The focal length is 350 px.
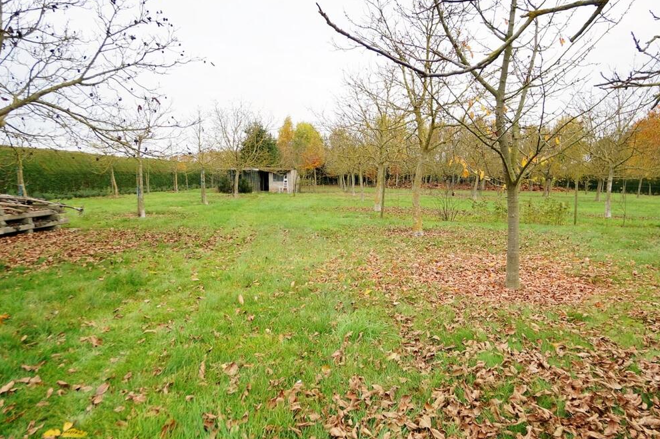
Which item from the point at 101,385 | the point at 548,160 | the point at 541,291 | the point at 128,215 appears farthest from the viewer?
the point at 128,215

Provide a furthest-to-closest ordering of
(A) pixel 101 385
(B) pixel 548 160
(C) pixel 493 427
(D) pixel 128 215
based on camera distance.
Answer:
1. (D) pixel 128 215
2. (B) pixel 548 160
3. (A) pixel 101 385
4. (C) pixel 493 427

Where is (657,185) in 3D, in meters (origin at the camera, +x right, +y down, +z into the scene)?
(40.02, -4.04, 40.16)

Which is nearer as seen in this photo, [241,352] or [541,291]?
[241,352]

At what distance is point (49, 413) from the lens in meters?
3.16

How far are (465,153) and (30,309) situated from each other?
84.5ft

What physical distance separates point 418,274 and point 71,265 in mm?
7288

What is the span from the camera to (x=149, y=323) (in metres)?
5.01

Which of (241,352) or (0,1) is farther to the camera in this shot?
(0,1)

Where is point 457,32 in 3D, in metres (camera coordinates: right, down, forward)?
(2.48, -3.58, 6.80)

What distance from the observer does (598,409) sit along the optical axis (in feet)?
9.68

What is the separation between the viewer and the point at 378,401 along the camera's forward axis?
10.6ft

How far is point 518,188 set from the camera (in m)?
6.46

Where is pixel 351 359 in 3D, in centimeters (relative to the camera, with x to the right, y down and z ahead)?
(27, 165, 397)

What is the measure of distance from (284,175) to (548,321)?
41.5 meters

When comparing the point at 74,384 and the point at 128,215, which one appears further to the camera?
the point at 128,215

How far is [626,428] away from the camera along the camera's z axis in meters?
2.69

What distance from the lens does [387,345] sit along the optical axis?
4.31 m

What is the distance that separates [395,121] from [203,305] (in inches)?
529

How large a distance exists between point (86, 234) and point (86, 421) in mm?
10491

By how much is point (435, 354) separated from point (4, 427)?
4.09 meters

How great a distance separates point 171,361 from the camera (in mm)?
3932

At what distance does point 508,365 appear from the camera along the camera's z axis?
3.75 m
